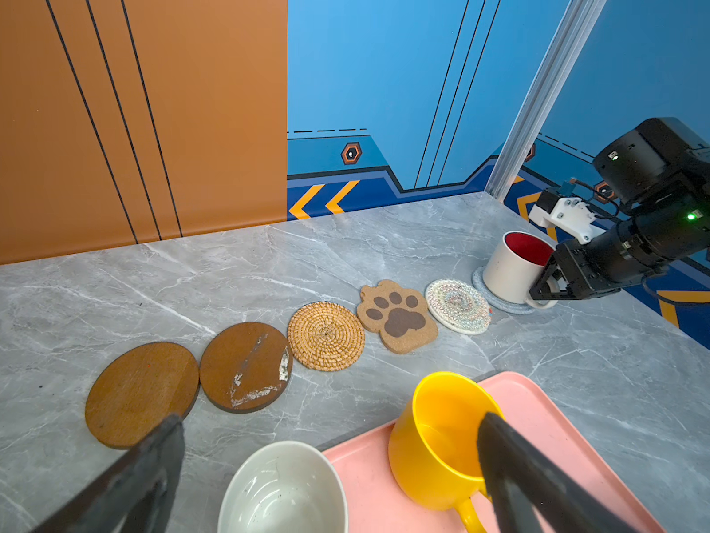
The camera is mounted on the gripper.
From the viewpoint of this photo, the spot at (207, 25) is 377 millimeters away.
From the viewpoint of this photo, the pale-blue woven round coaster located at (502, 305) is 508 millimeters away.
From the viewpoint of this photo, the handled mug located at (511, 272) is 479 millimeters away.
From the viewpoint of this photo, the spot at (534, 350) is 460 millimeters away.
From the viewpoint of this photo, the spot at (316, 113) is 517 millimeters away.
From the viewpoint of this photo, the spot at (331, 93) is 510 millimeters away.
